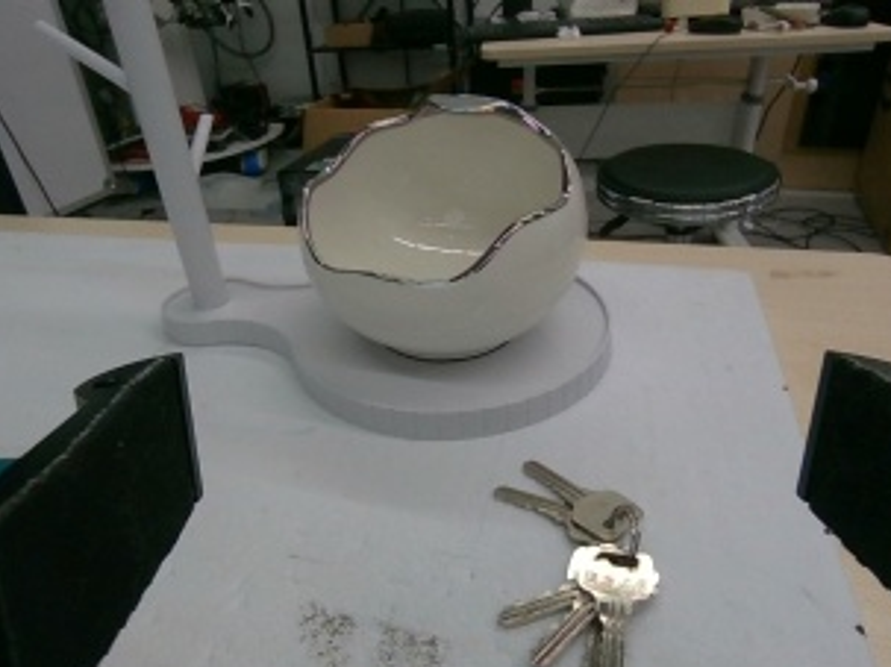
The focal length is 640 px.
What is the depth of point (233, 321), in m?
0.353
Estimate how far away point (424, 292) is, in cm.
25.5
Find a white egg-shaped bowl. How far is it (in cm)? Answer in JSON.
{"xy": [445, 207], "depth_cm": 34.5}
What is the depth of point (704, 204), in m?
1.041
